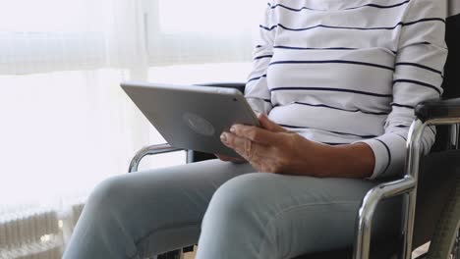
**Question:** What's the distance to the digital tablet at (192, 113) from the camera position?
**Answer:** 4.3 feet

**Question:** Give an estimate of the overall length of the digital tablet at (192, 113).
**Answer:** 0.7 feet

